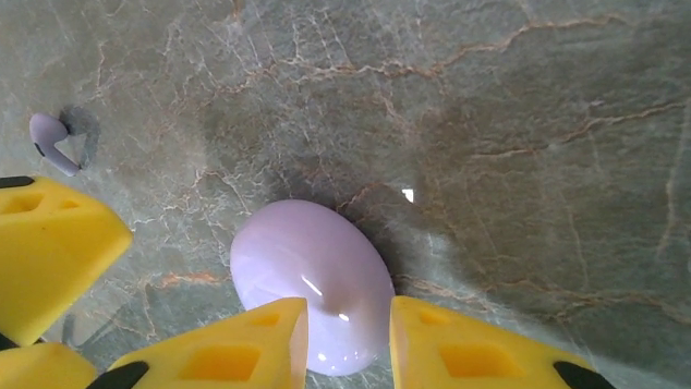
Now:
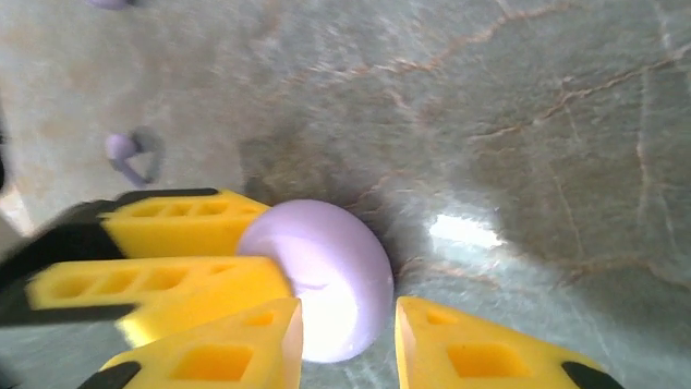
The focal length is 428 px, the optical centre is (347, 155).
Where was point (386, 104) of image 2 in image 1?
[374, 109]
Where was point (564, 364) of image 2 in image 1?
on the gripper
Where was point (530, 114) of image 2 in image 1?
[546, 138]
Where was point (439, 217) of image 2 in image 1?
[429, 236]
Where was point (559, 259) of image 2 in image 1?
[561, 290]
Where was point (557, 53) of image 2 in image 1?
[587, 74]
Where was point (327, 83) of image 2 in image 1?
[303, 79]
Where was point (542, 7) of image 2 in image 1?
[575, 18]
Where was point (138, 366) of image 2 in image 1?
on the gripper
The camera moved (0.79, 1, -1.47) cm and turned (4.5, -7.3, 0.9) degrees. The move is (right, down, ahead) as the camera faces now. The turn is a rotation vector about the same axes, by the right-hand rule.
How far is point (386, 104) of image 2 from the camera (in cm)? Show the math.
Same point in image 1: (374, 109)
Lens distortion: small
With the camera's turn undone = (374, 109) rotated by (-4.5, 7.3, -0.9) degrees = (429, 142)
Shift in x = 429 − 386 = 43 px
Pixels from centre = 429 − 347 = 82 px
Depth = (focal length × move right − pixels from centre × move ahead) / shift = (428 × 0.79 − 82 × (-1.47)) / 43 = (338.12 − (-120.54)) / 43 = 458.66 / 43 = 10.7 cm
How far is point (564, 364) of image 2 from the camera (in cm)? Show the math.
Same point in image 1: it moves with the camera, so can't triangulate
Estimated depth ≈ 6.2 cm
